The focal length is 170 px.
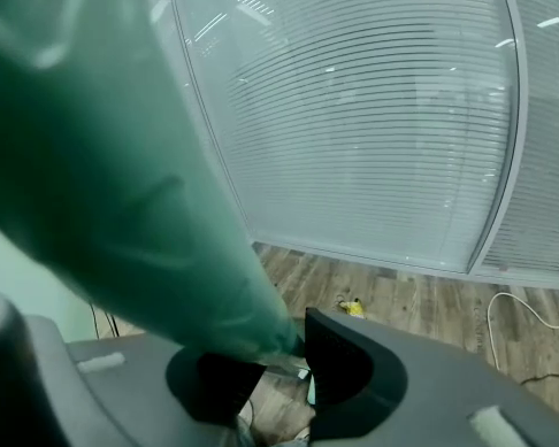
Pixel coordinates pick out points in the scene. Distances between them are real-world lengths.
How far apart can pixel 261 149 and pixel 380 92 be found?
0.547 meters

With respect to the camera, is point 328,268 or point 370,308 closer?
point 370,308

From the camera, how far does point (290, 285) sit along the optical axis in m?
0.817

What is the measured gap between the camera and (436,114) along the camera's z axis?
36.3 centimetres

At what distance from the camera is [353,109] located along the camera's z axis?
0.504 metres

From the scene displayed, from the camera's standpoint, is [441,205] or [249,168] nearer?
[441,205]

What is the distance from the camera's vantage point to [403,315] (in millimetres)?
520

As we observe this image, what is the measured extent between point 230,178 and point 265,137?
0.369 meters

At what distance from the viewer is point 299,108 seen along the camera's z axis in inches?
23.55

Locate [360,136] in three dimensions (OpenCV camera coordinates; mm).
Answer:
(282, -313, 542)

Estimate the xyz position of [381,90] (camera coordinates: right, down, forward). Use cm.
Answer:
(31.3, -42.9, 42.0)

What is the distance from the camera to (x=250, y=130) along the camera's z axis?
76.6cm

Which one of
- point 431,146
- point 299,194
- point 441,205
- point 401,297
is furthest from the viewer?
point 299,194

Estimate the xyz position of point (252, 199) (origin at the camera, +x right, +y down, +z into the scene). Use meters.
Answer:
(-0.160, -0.143, 1.018)

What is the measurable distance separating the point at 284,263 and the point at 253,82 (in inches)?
35.42

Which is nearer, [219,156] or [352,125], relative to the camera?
[352,125]

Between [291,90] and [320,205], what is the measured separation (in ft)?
1.643

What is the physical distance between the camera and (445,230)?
1.705ft

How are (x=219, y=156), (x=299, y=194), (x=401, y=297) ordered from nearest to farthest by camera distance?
(x=401, y=297)
(x=299, y=194)
(x=219, y=156)

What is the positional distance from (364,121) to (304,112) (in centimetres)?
22.7

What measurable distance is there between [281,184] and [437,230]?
28.74 inches

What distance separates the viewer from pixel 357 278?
0.736 metres

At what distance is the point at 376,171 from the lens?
1.893 feet
